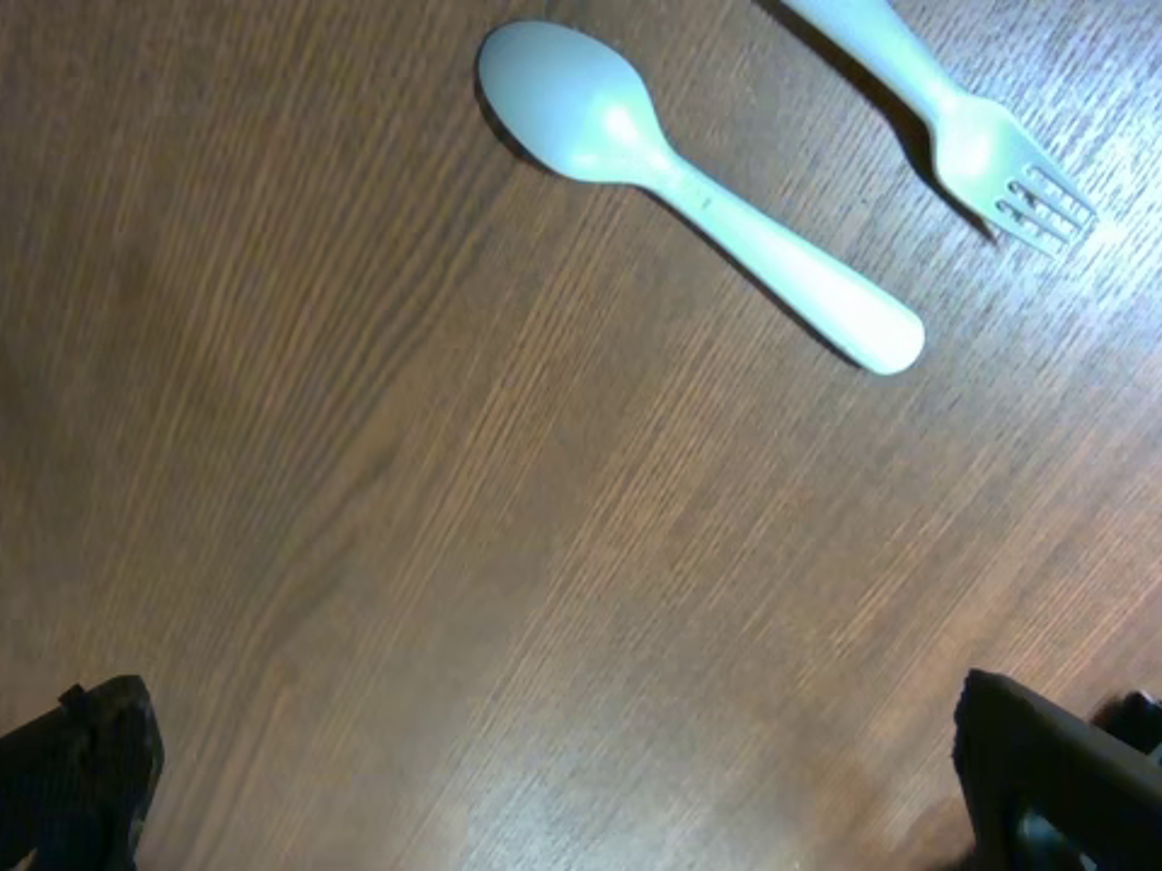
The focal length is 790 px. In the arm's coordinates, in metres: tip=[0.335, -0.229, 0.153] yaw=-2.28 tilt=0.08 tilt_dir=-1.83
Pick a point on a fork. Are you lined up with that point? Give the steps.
Fork: at (998, 172)
Where the gripper would land: (501, 345)
Error right in the picture ≈ 0.144 m
Error up in the picture ≈ 0.053 m
Picture right, in the arm's axes = (cos(yaw), sin(yaw)) = (cos(-2.28), sin(-2.28)) = (-0.651, -0.759)
Picture up, in the arm's axes = (-sin(yaw), cos(yaw)) = (0.759, -0.651)
Move = error right × picture right + error up × picture up = 0.144 × (-0.651, -0.759) + 0.053 × (0.759, -0.651) = (-0.054, -0.144) m
Target = tip + move = (0.335, -0.229) + (-0.054, -0.144) = (0.281, -0.373) m
Distance to move = √((-0.054)² + (-0.144)²) = 0.154 m
Lined up (within 0.02 m)? 0.154 ≥ 0.02, so no
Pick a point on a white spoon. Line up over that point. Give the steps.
White spoon: at (570, 95)
Where the gripper would land: (501, 345)
Error right in the picture ≈ 0.018 m
Error up in the picture ≈ 0.072 m
Picture right, in the arm's axes = (cos(yaw), sin(yaw)) = (cos(-2.28), sin(-2.28)) = (-0.651, -0.759)
Picture up, in the arm's axes = (-sin(yaw), cos(yaw)) = (0.759, -0.651)
Move = error right × picture right + error up × picture up = 0.018 × (-0.651, -0.759) + 0.072 × (0.759, -0.651) = (0.043, -0.061) m
Target = tip + move = (0.335, -0.229) + (0.043, -0.061) = (0.378, -0.290) m
Distance to move = √(0.043² + (-0.061)²) = 0.075 m
Lined up already (within 0.02 m)? 0.075 ≥ 0.02, so no
